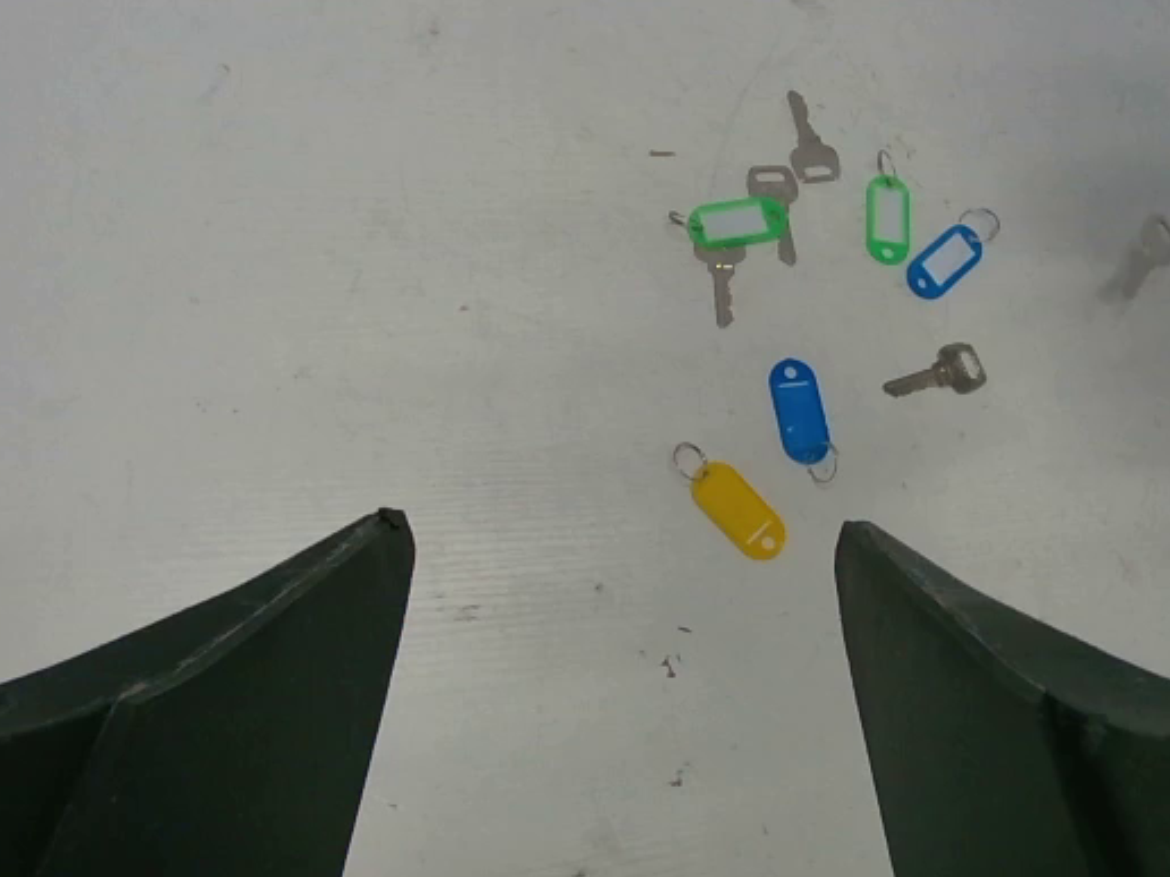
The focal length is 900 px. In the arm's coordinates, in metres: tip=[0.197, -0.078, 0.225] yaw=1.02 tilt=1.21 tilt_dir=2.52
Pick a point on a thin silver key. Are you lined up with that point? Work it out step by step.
Thin silver key: pixel (957, 368)
Going straight down, the gripper lands at: (542, 644)
Error right in the picture ≈ 0.189 m
Error up in the picture ≈ 0.131 m
Picture right, in the arm's axes = (cos(yaw), sin(yaw)) = (cos(1.02), sin(1.02)) = (0.523, 0.852)
Picture up, in the arm's axes = (-sin(yaw), cos(yaw)) = (-0.852, 0.523)
Move = error right · picture right + error up · picture up = 0.189 · (0.523, 0.852) + 0.131 · (-0.852, 0.523) = (-0.013, 0.230) m
Goal = tip + move = (0.197, -0.078) + (-0.013, 0.230) = (0.184, 0.152) m
Distance to move = √((-0.013)² + 0.230²) = 0.230 m
Lined up (within 0.02 m)? 0.230 ≥ 0.02, so no
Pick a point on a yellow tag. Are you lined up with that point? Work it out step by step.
Yellow tag: pixel (735, 508)
Going straight down, the gripper lands at: (542, 644)
Error right in the picture ≈ 0.079 m
Error up in the picture ≈ 0.058 m
Picture right, in the arm's axes = (cos(yaw), sin(yaw)) = (cos(1.02), sin(1.02)) = (0.523, 0.852)
Picture up, in the arm's axes = (-sin(yaw), cos(yaw)) = (-0.852, 0.523)
Move = error right · picture right + error up · picture up = 0.079 · (0.523, 0.852) + 0.058 · (-0.852, 0.523) = (-0.008, 0.098) m
Goal = tip + move = (0.197, -0.078) + (-0.008, 0.098) = (0.189, 0.020) m
Distance to move = √((-0.008)² + 0.098²) = 0.098 m
Lined up (within 0.02 m)? 0.098 ≥ 0.02, so no
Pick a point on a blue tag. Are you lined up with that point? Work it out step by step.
Blue tag: pixel (953, 254)
Going straight down, the gripper lands at: (542, 644)
Error right in the picture ≈ 0.191 m
Error up in the picture ≈ 0.190 m
Picture right, in the arm's axes = (cos(yaw), sin(yaw)) = (cos(1.02), sin(1.02)) = (0.523, 0.852)
Picture up, in the arm's axes = (-sin(yaw), cos(yaw)) = (-0.852, 0.523)
Move = error right · picture right + error up · picture up = 0.191 · (0.523, 0.852) + 0.190 · (-0.852, 0.523) = (-0.062, 0.262) m
Goal = tip + move = (0.197, -0.078) + (-0.062, 0.262) = (0.135, 0.184) m
Distance to move = √((-0.062)² + 0.262²) = 0.269 m
Lined up (within 0.02 m)? 0.269 ≥ 0.02, so no
